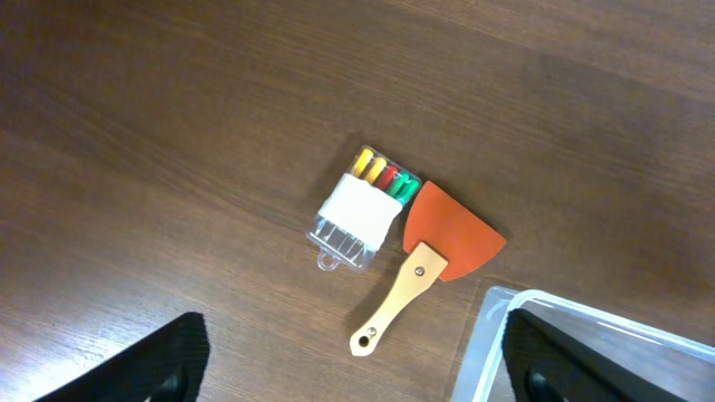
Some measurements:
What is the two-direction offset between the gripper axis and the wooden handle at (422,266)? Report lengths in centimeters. It's 6.4 centimeters right and 14.3 centimeters down in the gripper's frame.
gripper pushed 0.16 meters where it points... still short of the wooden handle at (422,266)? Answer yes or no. yes
